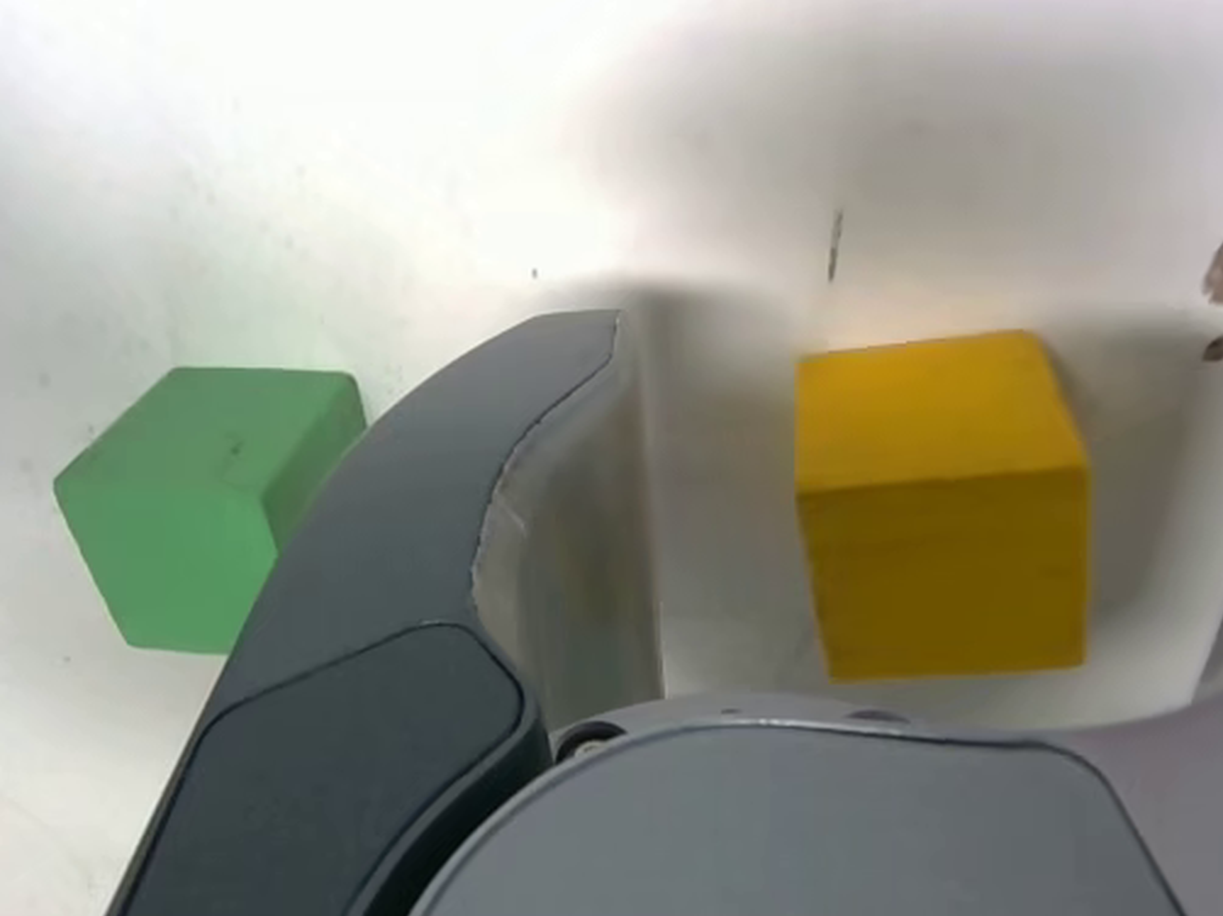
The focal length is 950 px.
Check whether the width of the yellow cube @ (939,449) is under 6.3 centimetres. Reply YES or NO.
YES
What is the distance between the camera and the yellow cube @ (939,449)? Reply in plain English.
Seen from the camera, the yellow cube @ (939,449) lies at a depth of 14.1 centimetres.
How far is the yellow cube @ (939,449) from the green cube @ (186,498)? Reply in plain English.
A string stretched from the yellow cube @ (939,449) to the green cube @ (186,498) would measure 12.0 centimetres.
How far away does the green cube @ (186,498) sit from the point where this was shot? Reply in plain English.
The green cube @ (186,498) sits 15.6 centimetres from the camera.
